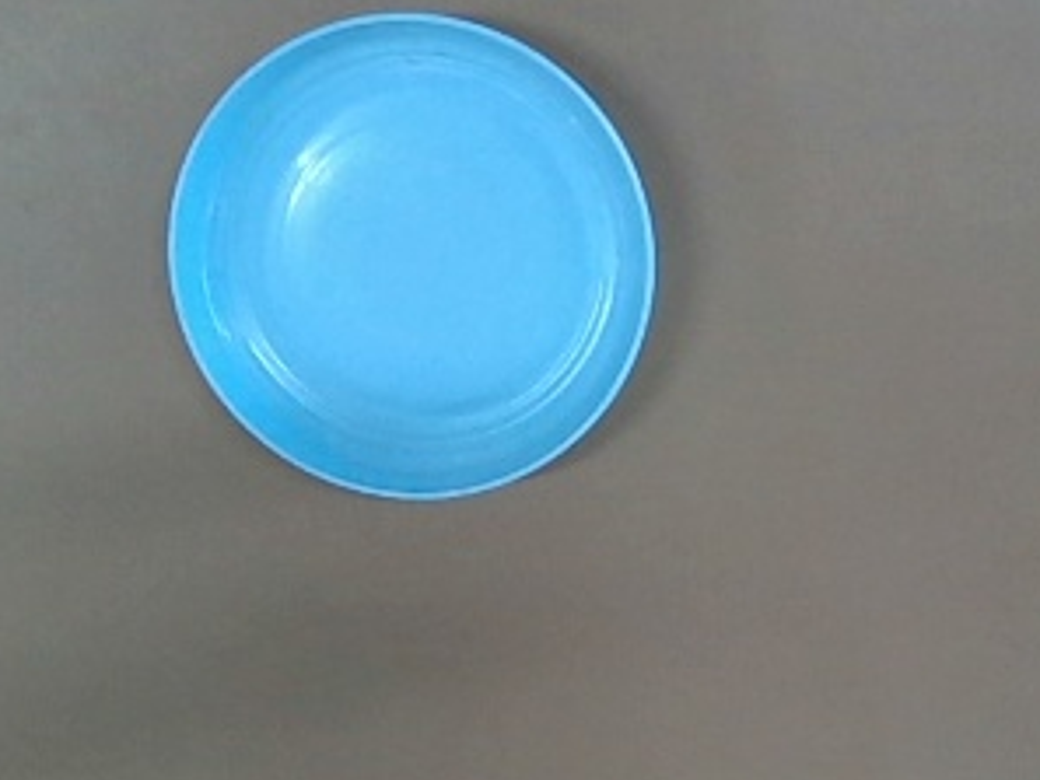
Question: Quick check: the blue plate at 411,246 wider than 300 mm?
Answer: No.

